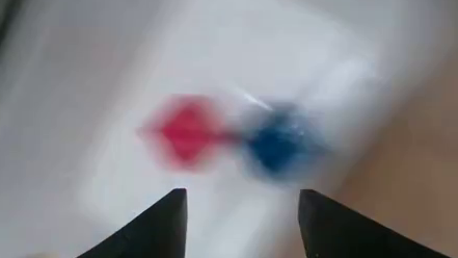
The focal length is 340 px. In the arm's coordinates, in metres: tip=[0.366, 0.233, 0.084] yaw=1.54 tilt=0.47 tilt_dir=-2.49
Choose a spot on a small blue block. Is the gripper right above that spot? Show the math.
Small blue block: at (279, 142)
Going straight down, the gripper lands at: (277, 186)
Error right in the picture ≈ 0.001 m
Error up in the picture ≈ 0.025 m
Picture right, in the arm's axes = (cos(yaw), sin(yaw)) = (cos(1.54), sin(1.54)) = (0.031, 1.000)
Picture up, in the arm's axes = (-sin(yaw), cos(yaw)) = (-1.000, 0.031)
Move = error right * picture right + error up * picture up = 0.001 * (0.031, 1.000) + 0.025 * (-1.000, 0.031) = (-0.025, 0.002) m
Target = tip + move = (0.366, 0.233) + (-0.025, 0.002) = (0.341, 0.235) m
Distance to move = sqrt((-0.025)^2 + 0.002^2) = 0.025 m
Lined up (within 0.02 m)? 0.025 >= 0.02, so no
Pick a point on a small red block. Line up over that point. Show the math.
Small red block: at (183, 133)
Going straight down, the gripper lands at: (277, 186)
Error right in the picture ≈ -0.058 m
Error up in the picture ≈ 0.031 m
Picture right, in the arm's axes = (cos(yaw), sin(yaw)) = (cos(1.54), sin(1.54)) = (0.031, 1.000)
Picture up, in the arm's axes = (-sin(yaw), cos(yaw)) = (-1.000, 0.031)
Move = error right * picture right + error up * picture up = -0.058 * (0.031, 1.000) + 0.031 * (-1.000, 0.031) = (-0.033, -0.057) m
Target = tip + move = (0.366, 0.233) + (-0.033, -0.057) = (0.333, 0.176) m
Distance to move = sqrt((-0.033)^2 + (-0.057)^2) = 0.066 m
Lined up to begin with (within 0.02 m)? 0.066 >= 0.02, so no
